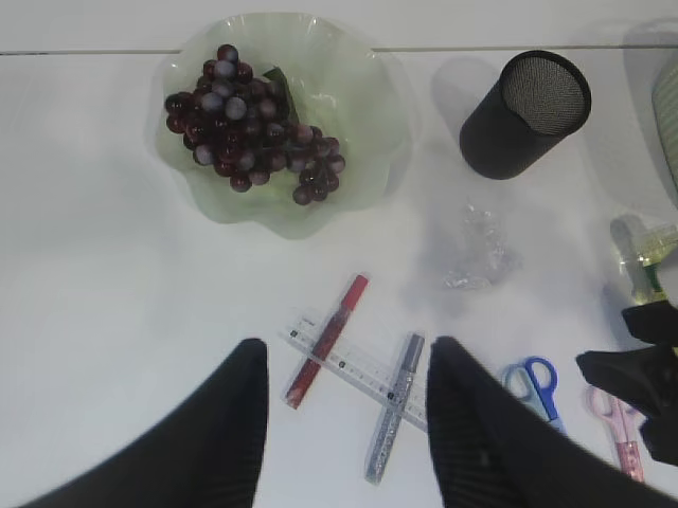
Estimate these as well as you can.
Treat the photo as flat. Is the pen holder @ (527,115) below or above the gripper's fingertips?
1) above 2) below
1) above

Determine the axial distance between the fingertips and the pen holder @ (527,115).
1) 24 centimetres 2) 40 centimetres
2) 40 centimetres

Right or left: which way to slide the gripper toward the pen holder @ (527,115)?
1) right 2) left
1) right

